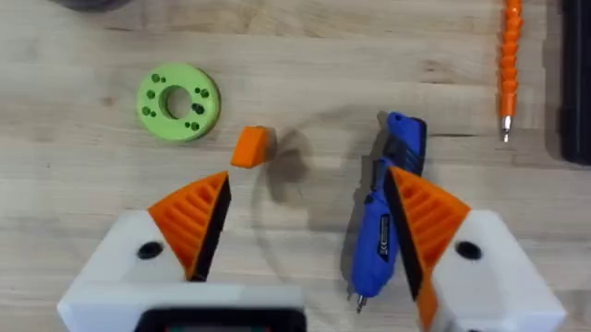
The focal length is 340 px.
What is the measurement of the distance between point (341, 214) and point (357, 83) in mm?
155

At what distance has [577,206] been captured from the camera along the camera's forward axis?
393 mm

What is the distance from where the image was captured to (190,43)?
1.286 ft

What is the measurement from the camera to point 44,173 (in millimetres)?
405

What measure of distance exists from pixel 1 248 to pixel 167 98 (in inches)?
10.96

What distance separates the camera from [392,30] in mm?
386

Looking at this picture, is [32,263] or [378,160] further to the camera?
[32,263]

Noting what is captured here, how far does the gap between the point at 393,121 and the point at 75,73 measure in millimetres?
372

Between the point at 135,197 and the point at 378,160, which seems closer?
the point at 378,160

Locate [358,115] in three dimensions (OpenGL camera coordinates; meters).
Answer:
(0.069, 0.053, -0.393)

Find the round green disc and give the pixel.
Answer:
(178,101)

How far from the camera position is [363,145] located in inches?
15.53

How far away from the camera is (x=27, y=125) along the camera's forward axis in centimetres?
40.2

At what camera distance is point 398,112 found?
1.284 ft

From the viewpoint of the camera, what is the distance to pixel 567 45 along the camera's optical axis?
14.79 inches

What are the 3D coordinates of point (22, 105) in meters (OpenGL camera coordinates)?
(-0.329, 0.066, -0.401)

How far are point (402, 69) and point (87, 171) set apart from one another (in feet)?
1.28

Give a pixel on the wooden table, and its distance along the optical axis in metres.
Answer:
[55,166], 0.404 metres
